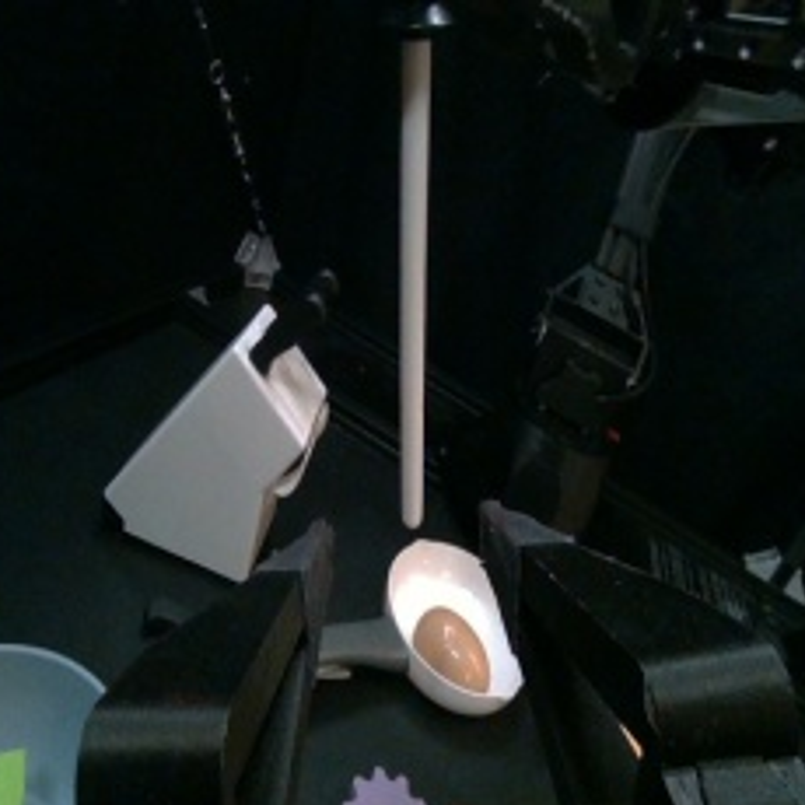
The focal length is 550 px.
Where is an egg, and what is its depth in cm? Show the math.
Pixel: (446, 631)
Edge pixels: (437, 672), (474, 634)
Size in the image = √((474 − 437)² + (672 − 634)²) = 53 px
Real size ≈ 3.7 cm
Depth = focal length × real size / size in the image = 550 × 3.7 / 53 = 38.4 cm
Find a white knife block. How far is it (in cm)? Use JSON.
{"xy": [218, 439], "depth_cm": 38.2}
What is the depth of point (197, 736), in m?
0.070
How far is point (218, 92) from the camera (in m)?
0.612
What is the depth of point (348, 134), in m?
0.761
